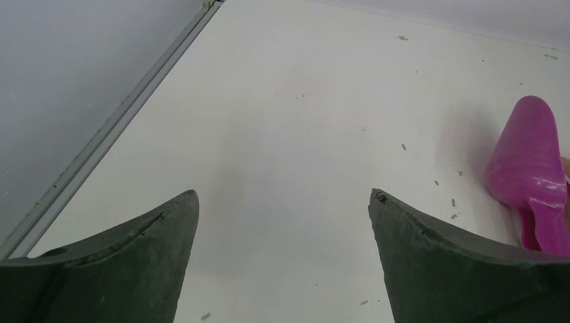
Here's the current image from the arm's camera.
[request] To approach the magenta scoop at x=525, y=176 from its side facing toward the gripper, should you come in from the right or left, in the camera's view?
1) right
2) left
[reply] 2)
[request] If this photo were mirrored left-to-right, would the magenta scoop at x=525, y=176 appear on the right or left of the thin grey strip at x=18, y=245?
1) right
2) left
[reply] 2)
[request] I want to add a text label beside the thin grey strip at x=18, y=245 on its side away from the gripper. Should it go to the left or right of the thin grey strip at x=18, y=245?
1) right
2) left
[reply] 2)
